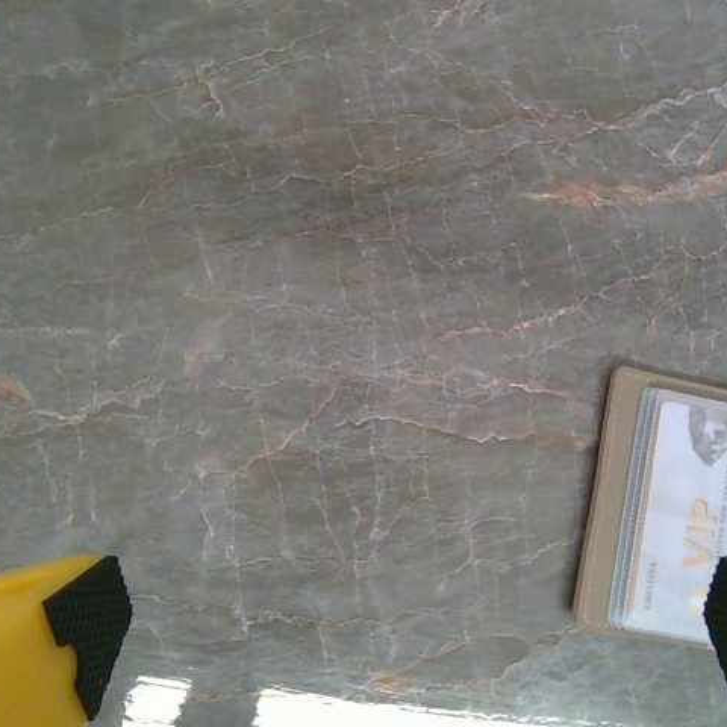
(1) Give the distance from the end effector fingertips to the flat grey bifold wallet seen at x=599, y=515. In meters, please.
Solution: 0.166 m
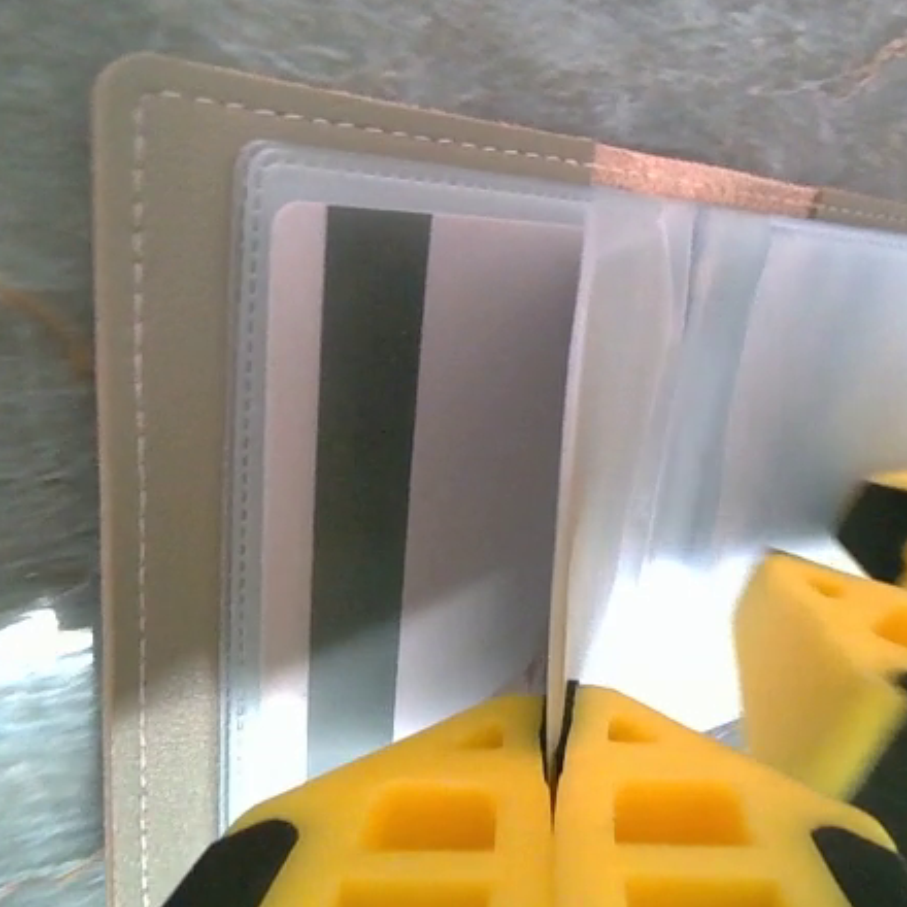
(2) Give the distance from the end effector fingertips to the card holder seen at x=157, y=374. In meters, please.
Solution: 0.060 m
